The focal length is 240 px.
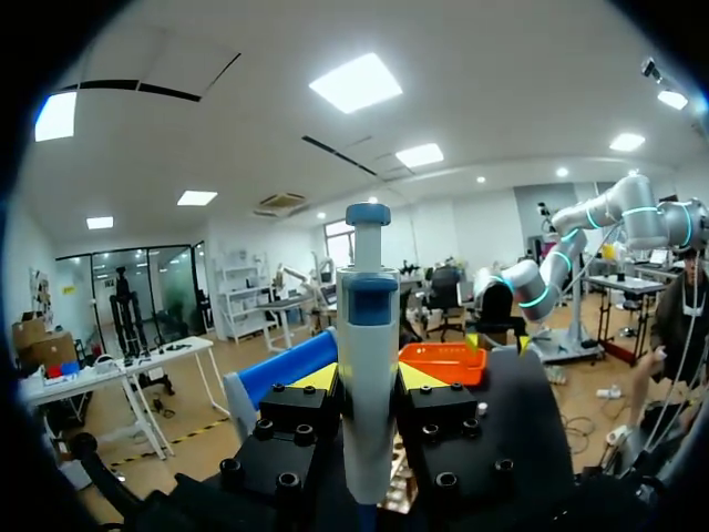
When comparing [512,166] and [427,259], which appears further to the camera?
[427,259]

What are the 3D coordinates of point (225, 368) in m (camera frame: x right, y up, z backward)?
(-1.989, -1.278, -2.711)

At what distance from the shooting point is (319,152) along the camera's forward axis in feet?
8.557

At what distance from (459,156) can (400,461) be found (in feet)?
12.597

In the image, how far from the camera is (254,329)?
4.409m

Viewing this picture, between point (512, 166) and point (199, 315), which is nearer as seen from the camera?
point (512, 166)

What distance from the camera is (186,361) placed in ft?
9.429

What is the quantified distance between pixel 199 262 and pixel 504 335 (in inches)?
251.88

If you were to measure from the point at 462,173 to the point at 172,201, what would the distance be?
16.294 feet

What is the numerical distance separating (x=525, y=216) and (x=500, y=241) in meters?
0.896

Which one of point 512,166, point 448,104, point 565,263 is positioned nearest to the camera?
point 565,263

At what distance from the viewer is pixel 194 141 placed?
158.4 cm

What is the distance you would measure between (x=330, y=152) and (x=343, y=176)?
983 millimetres

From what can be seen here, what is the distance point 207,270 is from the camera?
412.9cm

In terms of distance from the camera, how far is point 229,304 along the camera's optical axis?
3.976 meters

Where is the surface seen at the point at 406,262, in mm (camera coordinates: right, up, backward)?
(863, 343, -5118)

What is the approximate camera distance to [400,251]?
571.6cm

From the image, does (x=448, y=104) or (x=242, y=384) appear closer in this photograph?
(x=242, y=384)

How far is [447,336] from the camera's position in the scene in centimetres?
306.6

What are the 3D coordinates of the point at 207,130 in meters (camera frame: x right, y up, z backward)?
(-1.509, 1.403, -1.520)

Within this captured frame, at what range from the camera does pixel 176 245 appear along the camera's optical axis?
4303 mm

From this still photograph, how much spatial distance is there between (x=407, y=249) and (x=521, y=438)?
5.442 metres

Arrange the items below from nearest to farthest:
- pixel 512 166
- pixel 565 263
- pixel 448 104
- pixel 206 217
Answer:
1. pixel 565 263
2. pixel 448 104
3. pixel 512 166
4. pixel 206 217
